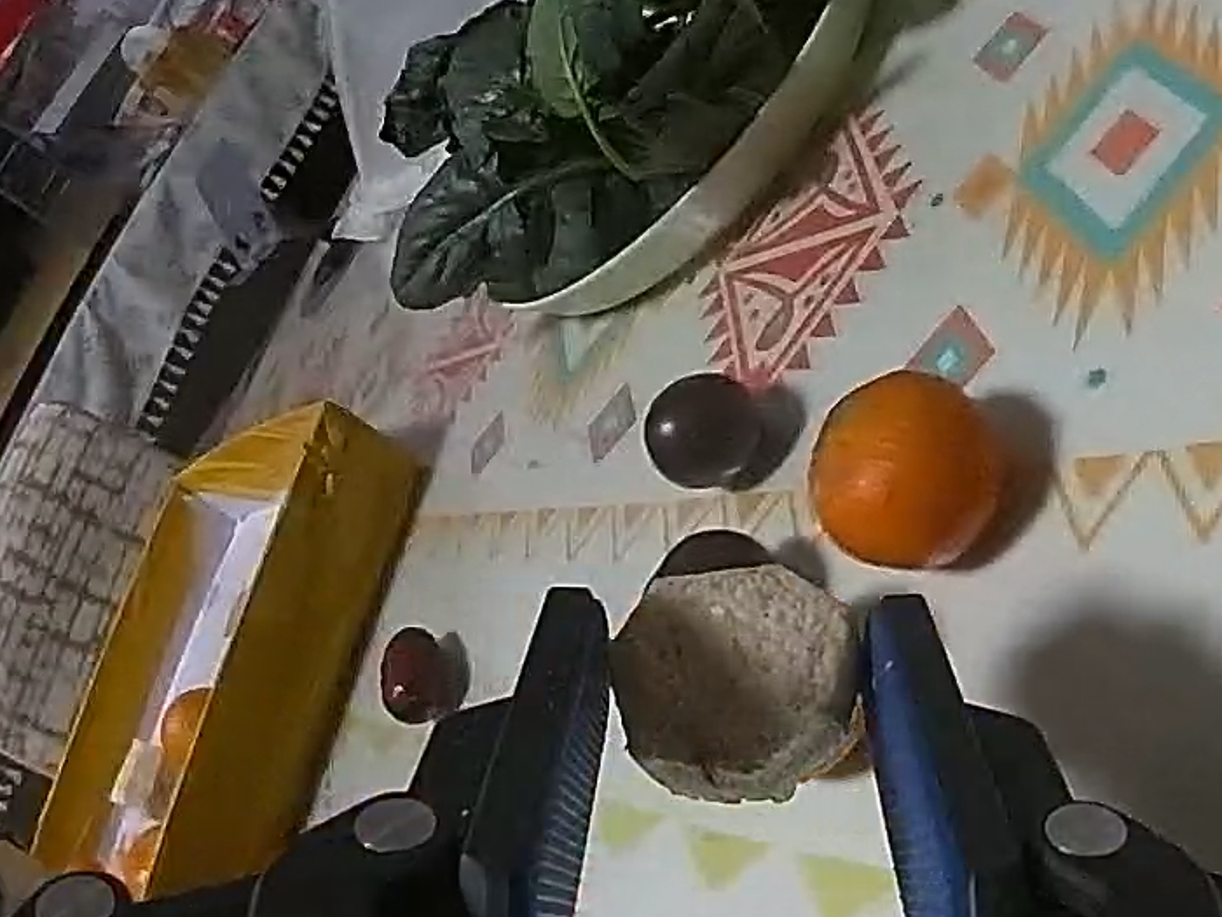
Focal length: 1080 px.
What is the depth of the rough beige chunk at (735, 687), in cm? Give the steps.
True span ≈ 2.6 cm
Edge pixels: (730, 569), (740, 800)
Span in pixels = √((740 - 730)² + (800 - 569)²) = 231 px
Distance = focal length × true span / span in pixels = 1080 × 2.6 / 231 = 12.2 cm
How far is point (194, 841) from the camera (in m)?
0.274
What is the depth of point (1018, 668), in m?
0.156
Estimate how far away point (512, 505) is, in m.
0.307
